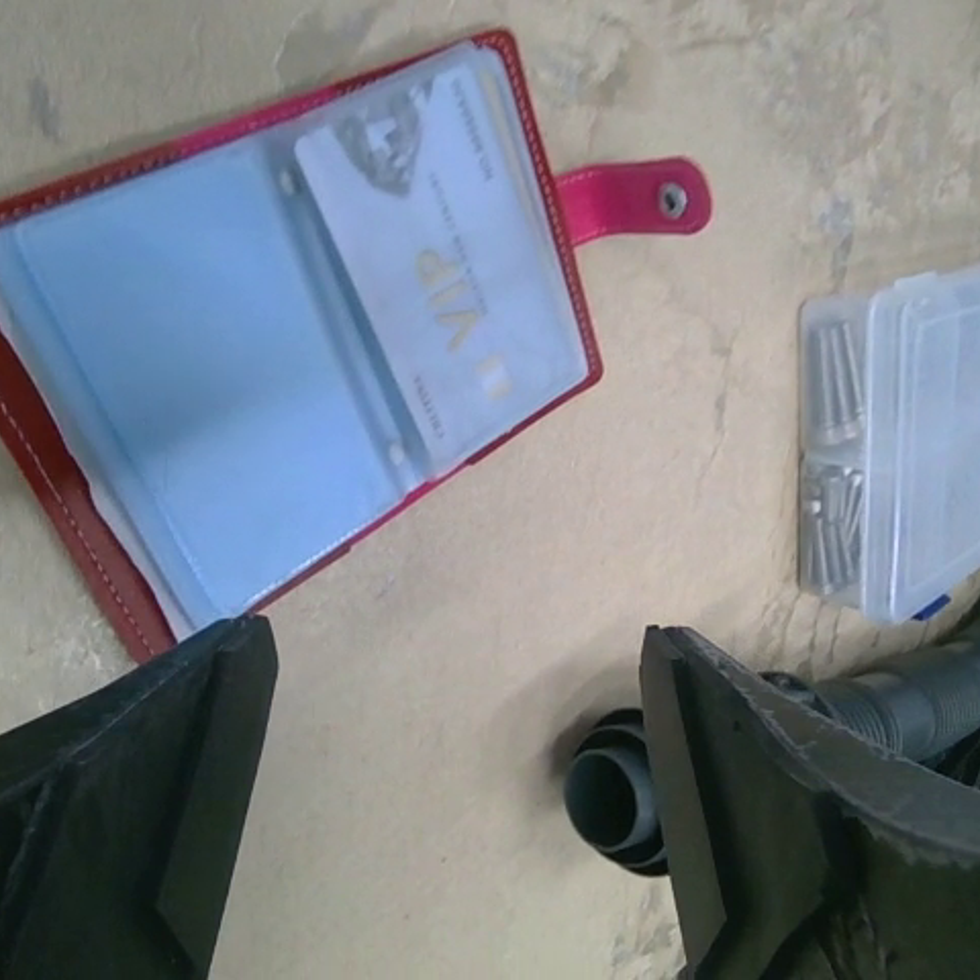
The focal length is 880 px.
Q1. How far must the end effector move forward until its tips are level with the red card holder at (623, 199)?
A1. ~165 millimetres

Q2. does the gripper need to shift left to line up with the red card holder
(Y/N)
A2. N

